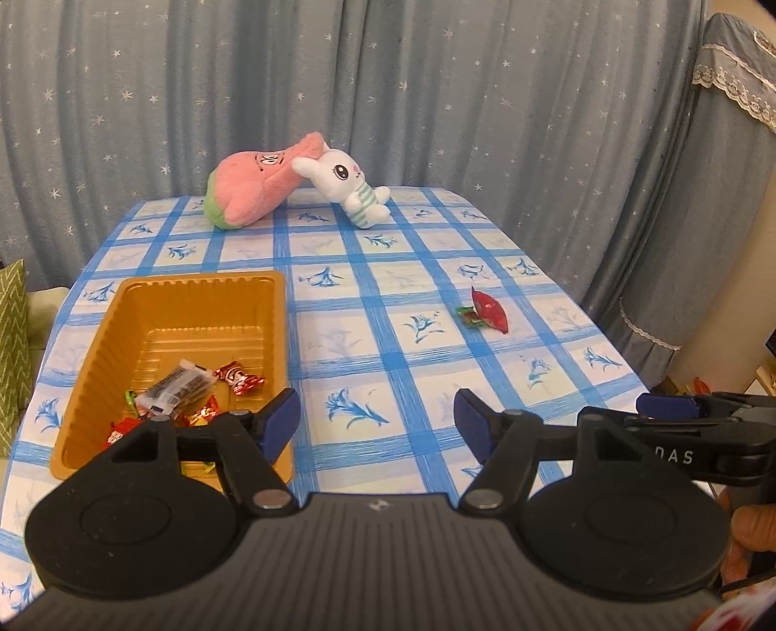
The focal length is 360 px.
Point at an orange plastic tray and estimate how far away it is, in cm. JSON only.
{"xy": [194, 284], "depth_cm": 39.0}
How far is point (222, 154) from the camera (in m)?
0.76
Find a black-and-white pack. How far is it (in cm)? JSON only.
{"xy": [176, 388], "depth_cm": 29.8}
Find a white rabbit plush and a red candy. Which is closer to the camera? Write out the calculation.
White rabbit plush: pixel (348, 187), depth: about 59.3 cm
Red candy: pixel (240, 375), depth: about 34.3 cm
Comparison: 34.3 < 59.3
Closer to the camera: red candy
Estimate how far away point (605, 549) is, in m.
0.04
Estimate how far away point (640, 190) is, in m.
1.06
